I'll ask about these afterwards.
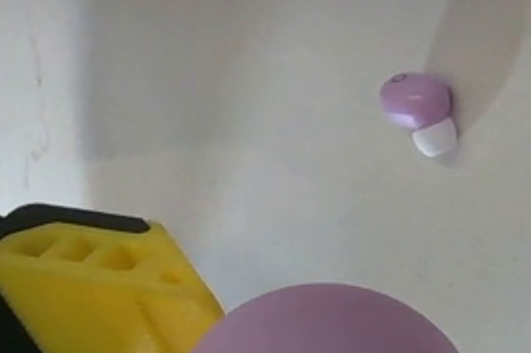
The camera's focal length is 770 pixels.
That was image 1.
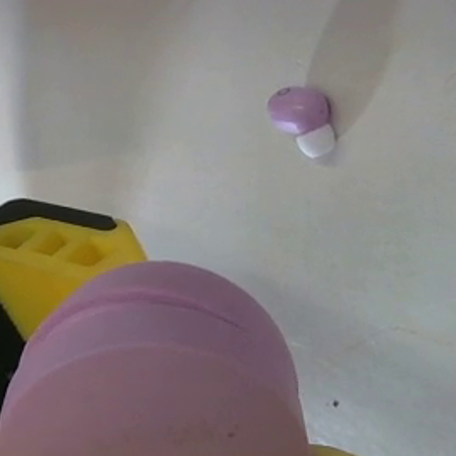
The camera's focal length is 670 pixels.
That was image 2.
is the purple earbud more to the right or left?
right
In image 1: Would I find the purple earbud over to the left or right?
right
